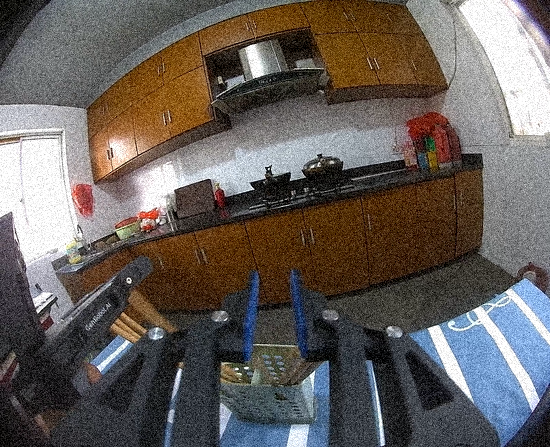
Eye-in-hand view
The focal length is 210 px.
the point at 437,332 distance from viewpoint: 0.28 m.
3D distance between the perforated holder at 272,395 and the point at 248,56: 1.87 m.
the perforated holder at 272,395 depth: 0.18 m.
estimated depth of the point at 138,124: 1.45 m.
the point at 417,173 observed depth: 1.27 m.
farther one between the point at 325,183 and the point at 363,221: The point at 325,183.
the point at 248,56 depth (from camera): 1.27 m.
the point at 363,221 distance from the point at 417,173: 0.61 m.
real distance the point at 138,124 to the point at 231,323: 2.04 m.
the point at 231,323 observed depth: 0.08 m.
